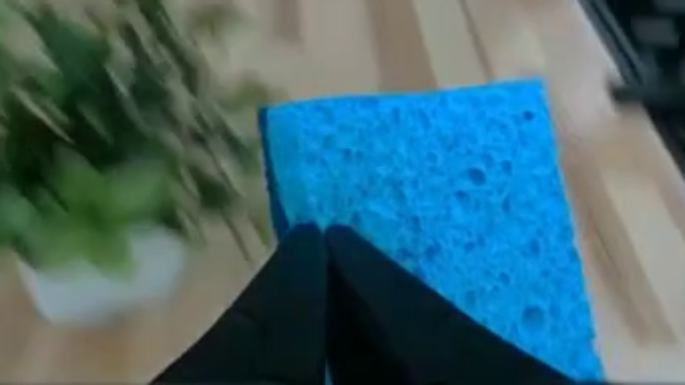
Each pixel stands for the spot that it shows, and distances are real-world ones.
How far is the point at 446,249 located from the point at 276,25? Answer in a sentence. The point at 276,25 lies at a distance from the point at 446,249 of about 0.373 m.
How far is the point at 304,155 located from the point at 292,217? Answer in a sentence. The point at 292,217 lies at a distance from the point at 304,155 of about 0.012 m.
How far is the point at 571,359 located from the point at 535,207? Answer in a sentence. The point at 535,207 lies at a distance from the point at 571,359 of about 0.028 m.
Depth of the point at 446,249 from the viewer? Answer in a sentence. The point at 446,249 sits 0.121 m from the camera.
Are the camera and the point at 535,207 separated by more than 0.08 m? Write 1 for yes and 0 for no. 1
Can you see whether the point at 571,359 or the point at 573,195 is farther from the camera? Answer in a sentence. Of the point at 571,359 and the point at 573,195, the one with the larger depth is the point at 573,195.
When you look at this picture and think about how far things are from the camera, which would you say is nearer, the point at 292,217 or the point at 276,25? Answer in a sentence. Of the point at 292,217 and the point at 276,25, the camera is closer to the point at 292,217.
